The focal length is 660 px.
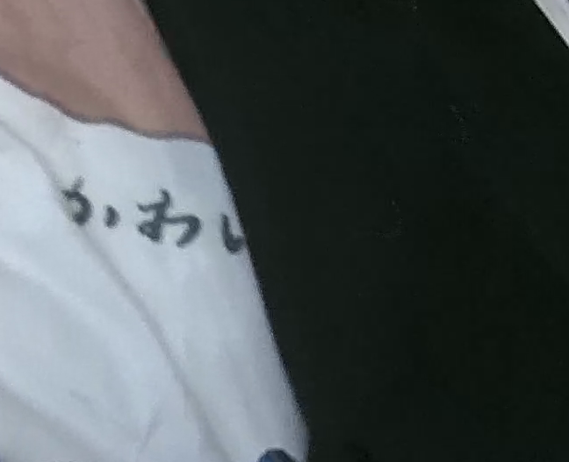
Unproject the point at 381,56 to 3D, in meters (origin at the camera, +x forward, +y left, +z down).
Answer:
(0.295, -0.047, -0.081)

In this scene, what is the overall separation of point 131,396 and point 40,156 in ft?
0.266

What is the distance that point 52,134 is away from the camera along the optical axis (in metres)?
0.201

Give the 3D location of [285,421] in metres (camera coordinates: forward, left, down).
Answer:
(0.202, -0.002, 0.060)

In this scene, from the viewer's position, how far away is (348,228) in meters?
0.234

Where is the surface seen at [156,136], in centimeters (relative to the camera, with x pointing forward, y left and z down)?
(22.1, 4.3, -3.3)

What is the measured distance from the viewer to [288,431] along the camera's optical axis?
0.658 feet

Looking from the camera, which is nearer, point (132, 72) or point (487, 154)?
point (132, 72)

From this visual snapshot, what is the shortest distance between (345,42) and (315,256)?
0.111 metres

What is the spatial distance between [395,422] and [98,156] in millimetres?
132

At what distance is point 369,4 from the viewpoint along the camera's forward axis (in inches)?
12.24

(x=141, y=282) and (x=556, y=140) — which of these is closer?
(x=141, y=282)

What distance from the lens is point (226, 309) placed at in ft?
0.681

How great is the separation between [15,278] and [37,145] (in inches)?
1.86

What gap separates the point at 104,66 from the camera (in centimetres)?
22.3

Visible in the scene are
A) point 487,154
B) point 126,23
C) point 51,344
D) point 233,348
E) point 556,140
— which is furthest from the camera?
point 556,140

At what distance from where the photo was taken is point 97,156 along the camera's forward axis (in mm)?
207

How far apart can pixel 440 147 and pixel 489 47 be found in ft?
0.401

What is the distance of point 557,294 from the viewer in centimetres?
29.0

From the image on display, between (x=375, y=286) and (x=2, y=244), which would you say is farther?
(x=375, y=286)

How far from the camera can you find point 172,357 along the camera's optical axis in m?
0.190

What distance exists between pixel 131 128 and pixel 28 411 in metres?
0.104

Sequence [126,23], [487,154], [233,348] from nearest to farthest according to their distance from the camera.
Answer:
1. [233,348]
2. [126,23]
3. [487,154]
